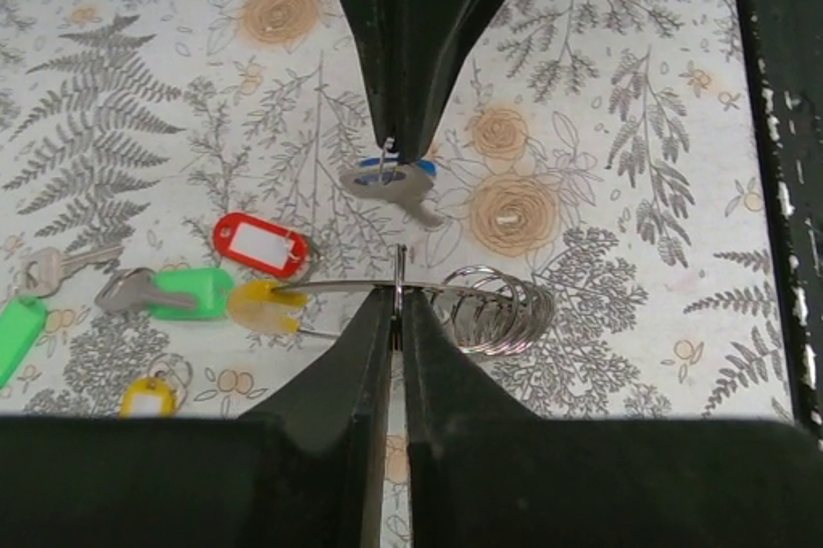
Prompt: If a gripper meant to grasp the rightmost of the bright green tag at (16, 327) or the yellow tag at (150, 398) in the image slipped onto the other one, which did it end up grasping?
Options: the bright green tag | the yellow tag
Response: the bright green tag

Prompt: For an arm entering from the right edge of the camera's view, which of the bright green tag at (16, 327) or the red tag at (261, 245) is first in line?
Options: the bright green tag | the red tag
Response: the red tag

